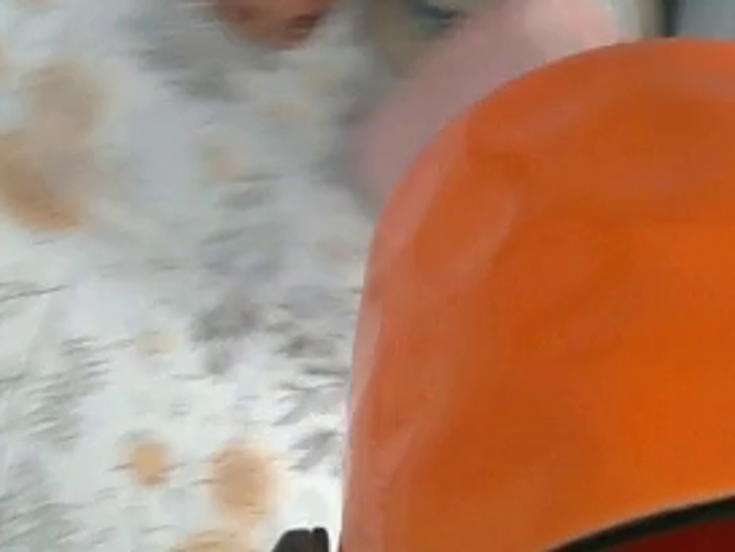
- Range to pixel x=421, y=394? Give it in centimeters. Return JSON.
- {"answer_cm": 12.2}
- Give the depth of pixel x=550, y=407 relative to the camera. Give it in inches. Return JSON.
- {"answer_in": 4.3}
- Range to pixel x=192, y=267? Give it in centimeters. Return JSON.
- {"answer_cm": 47.3}
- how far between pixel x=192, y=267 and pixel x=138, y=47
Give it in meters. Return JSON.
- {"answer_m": 0.104}
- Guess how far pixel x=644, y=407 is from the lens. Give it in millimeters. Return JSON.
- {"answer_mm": 104}
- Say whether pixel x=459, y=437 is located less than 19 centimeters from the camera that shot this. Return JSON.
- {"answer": true}
